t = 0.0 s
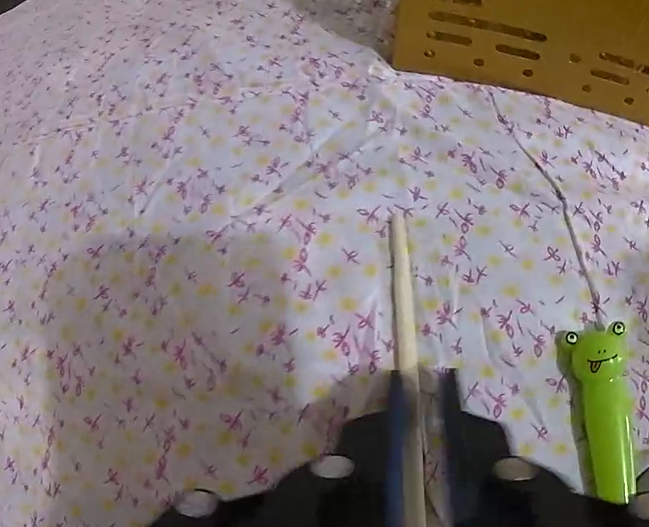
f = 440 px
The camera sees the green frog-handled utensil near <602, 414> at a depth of 0.11m.
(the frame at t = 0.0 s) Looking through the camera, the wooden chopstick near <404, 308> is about 0.14m away.
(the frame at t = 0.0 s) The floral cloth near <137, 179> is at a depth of 0.17m.
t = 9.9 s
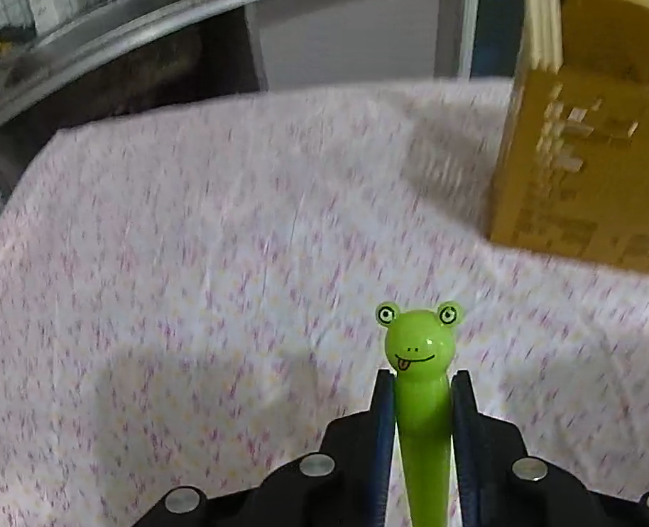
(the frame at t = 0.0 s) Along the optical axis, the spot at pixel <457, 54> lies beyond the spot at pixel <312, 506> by 0.10m.
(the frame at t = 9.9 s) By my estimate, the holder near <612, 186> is 0.20m from the camera.
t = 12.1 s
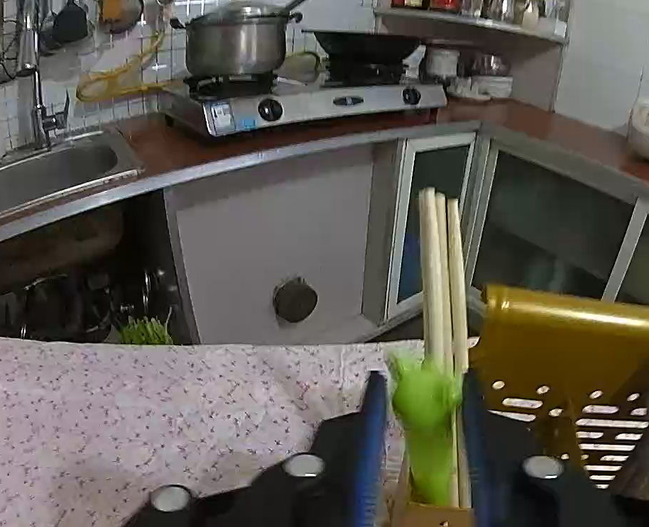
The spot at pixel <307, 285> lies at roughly 1.17m from the camera.
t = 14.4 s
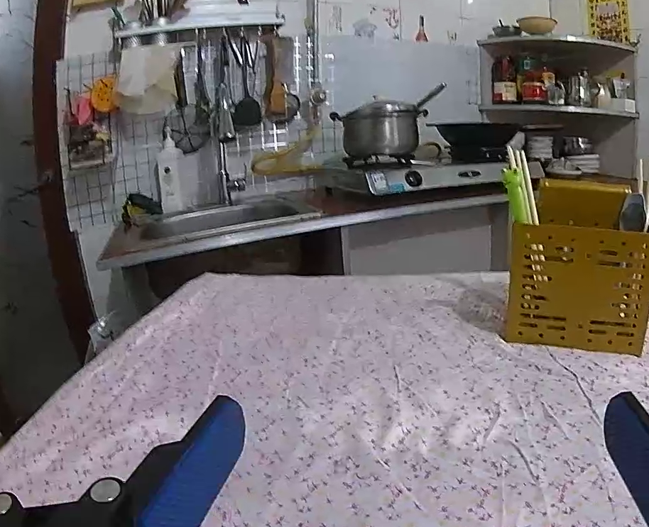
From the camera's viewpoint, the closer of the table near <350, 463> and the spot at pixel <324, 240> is the table near <350, 463>.
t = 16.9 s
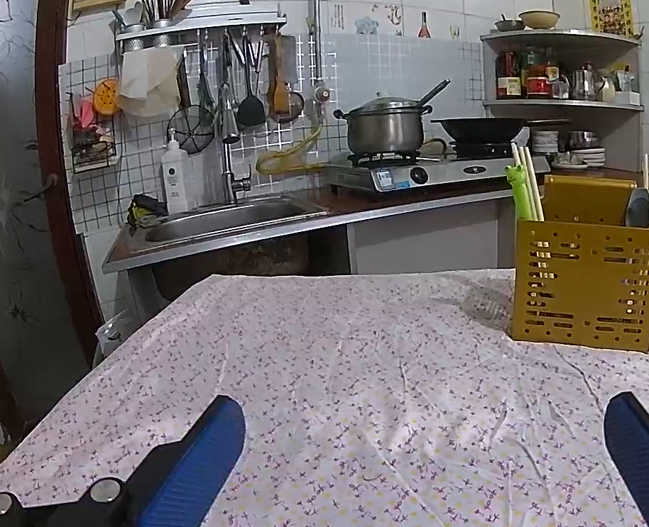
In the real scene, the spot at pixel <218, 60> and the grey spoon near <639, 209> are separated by 1.39m, point to point.
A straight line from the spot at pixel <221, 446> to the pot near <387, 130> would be 1.29m long.
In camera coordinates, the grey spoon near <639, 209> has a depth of 0.37m.
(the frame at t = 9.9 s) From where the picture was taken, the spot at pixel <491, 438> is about 0.08m away.
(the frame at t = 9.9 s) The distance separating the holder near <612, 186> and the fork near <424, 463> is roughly 0.19m.
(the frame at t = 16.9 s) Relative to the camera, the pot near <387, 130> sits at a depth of 1.29m.
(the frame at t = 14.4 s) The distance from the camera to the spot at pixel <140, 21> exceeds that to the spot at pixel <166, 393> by 0.83m.
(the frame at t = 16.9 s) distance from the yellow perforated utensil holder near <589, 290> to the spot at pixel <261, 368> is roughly 0.33m
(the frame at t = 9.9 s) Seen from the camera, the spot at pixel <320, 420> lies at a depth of 0.21m.
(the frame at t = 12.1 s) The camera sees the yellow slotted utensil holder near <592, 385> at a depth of 0.17m.
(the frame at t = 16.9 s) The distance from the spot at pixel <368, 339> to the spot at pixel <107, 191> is 1.30m.
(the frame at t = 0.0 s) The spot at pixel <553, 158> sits 0.16m from the camera.
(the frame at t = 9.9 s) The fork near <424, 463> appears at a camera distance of 0.11m.
